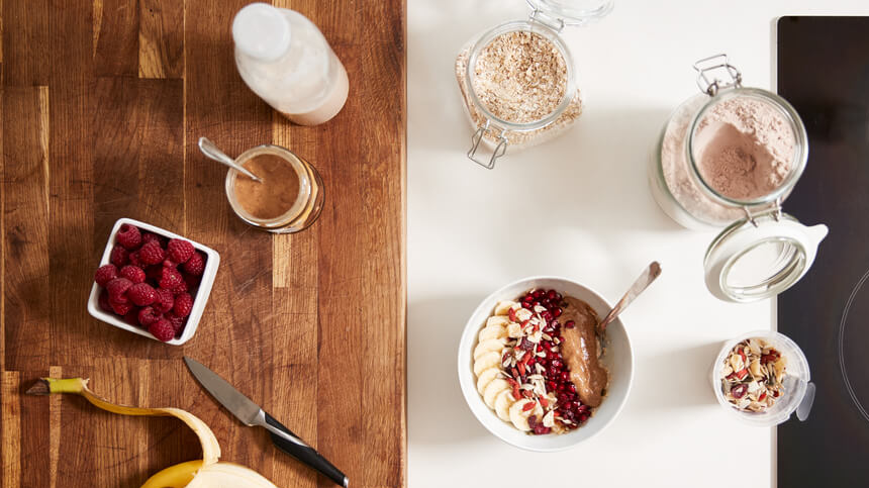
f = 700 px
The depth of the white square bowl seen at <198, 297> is 24.4 inches.
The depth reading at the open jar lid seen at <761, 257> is 25.6 inches.
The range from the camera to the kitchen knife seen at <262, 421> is 25.3 inches.
